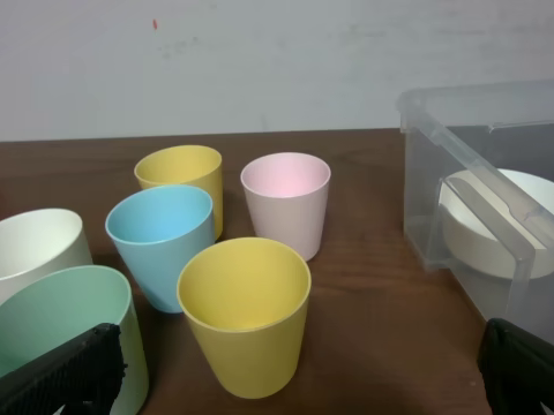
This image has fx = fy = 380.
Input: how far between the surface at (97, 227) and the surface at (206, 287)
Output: 22.8 cm.
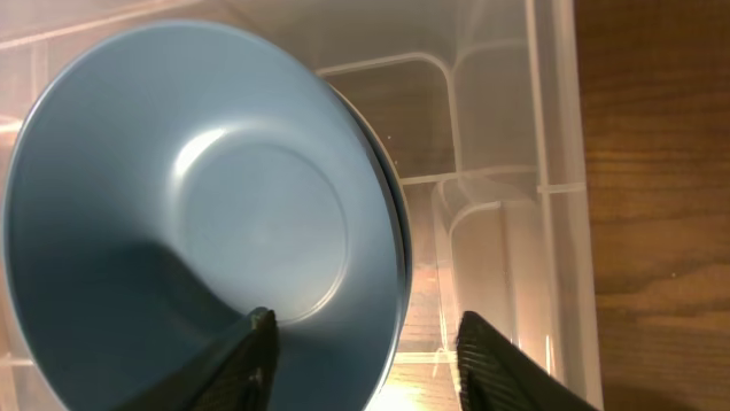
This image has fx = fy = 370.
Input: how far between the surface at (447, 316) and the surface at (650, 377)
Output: 11.0 cm.
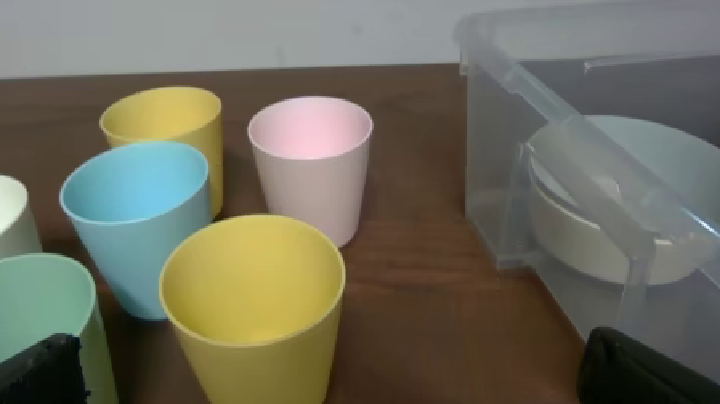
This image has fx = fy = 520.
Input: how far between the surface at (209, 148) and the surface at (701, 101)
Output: 34.6 cm.
